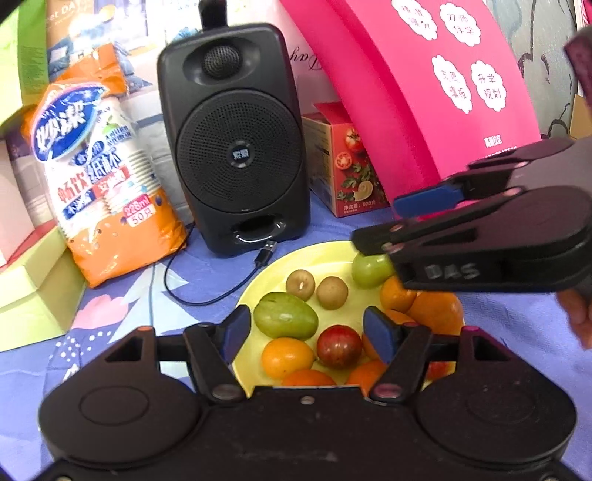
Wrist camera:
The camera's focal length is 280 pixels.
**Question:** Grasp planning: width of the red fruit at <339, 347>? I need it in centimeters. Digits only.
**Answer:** 3.2

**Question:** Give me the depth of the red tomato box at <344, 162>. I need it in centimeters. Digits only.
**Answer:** 28.8

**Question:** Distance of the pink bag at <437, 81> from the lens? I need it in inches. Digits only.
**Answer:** 8.4

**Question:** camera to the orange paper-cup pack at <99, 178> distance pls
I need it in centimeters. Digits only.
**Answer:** 22.5

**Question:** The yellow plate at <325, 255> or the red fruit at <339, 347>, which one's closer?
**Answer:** red fruit

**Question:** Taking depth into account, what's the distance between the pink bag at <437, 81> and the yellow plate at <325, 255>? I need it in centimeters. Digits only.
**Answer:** 20.8

